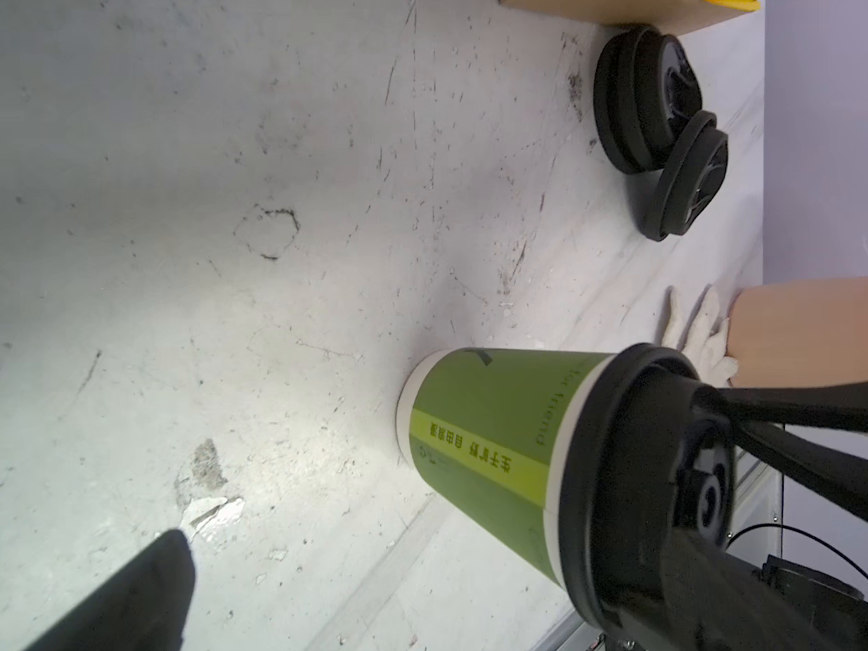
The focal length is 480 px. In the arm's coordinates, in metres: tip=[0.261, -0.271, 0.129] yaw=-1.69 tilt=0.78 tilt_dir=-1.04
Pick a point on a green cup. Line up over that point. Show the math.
Green cup: pixel (487, 408)
Where the gripper would land: (245, 426)
Offset right in the image ≈ 0.069 m
Offset up in the image ≈ 0.006 m
Image right, in the arm's axes = (cos(yaw), sin(yaw)) = (cos(-1.69), sin(-1.69)) = (-0.119, -0.993)
Image up, in the arm's axes = (-sin(yaw), cos(yaw)) = (0.993, -0.119)
Move = offset right * image right + offset up * image up = 0.069 * (-0.119, -0.993) + 0.006 * (0.993, -0.119) = (-0.002, -0.069) m
New position = tip + move = (0.261, -0.271) + (-0.002, -0.069) = (0.259, -0.340) m
Length of the move = sqrt((-0.002)^2 + (-0.069)^2) = 0.069 m
Lined up already (within 0.02 m)? 0.069 >= 0.02, so no
